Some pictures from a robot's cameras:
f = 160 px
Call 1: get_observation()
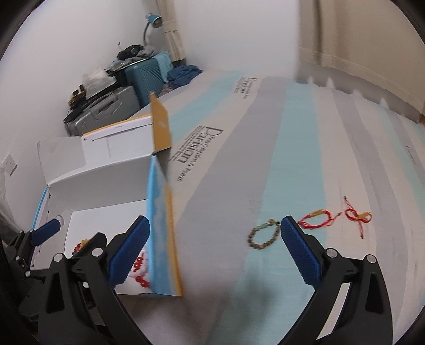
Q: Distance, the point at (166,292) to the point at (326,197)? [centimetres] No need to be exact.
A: They're about 37 centimeters apart.
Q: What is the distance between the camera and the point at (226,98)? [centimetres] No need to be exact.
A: 77 centimeters from the camera.
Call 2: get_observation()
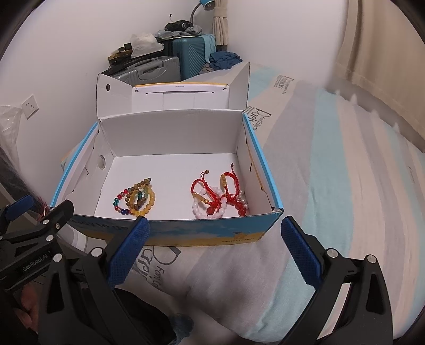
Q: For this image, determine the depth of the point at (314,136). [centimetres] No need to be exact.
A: Approximately 52 centimeters.
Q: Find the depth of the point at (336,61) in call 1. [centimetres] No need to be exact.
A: Maybe 59 centimeters.
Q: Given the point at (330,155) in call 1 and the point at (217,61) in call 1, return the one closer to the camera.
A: The closer one is the point at (330,155) in call 1.
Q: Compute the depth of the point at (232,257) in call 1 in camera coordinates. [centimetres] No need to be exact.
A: Roughly 26 centimeters from the viewpoint.
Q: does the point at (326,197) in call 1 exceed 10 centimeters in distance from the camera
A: Yep
